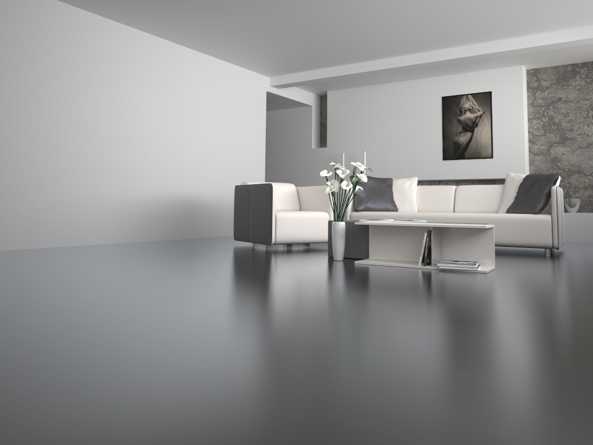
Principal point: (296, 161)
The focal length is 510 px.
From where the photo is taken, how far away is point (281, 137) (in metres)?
9.63

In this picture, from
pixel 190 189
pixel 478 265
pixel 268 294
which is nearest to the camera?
pixel 268 294

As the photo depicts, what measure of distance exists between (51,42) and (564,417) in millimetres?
5356

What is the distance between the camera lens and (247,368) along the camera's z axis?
4.47 feet

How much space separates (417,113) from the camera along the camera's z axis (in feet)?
26.9

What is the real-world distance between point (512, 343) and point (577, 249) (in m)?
4.58

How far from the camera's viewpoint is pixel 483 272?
11.2 feet

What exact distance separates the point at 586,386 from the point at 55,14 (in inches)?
214

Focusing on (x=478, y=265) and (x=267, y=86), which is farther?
(x=267, y=86)

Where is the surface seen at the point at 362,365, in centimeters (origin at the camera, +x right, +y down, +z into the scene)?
(18, 56, 139)

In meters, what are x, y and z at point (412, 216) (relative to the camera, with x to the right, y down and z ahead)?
(1.27, 0.61, 5.57)

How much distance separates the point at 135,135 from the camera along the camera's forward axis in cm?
596

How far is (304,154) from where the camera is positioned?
9.33m

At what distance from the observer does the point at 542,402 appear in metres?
1.14

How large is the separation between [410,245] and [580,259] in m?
1.67

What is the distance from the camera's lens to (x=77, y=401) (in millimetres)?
1121

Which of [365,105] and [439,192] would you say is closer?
[439,192]

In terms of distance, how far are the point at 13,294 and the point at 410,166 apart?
6.60 metres

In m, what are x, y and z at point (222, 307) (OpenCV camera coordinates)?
(-0.31, 0.62, 2.17)

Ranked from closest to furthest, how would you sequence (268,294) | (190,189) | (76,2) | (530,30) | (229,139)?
1. (268,294)
2. (76,2)
3. (530,30)
4. (190,189)
5. (229,139)

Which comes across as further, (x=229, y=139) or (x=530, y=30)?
(x=229, y=139)

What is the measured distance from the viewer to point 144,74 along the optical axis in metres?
6.10

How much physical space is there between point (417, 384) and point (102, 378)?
780 mm
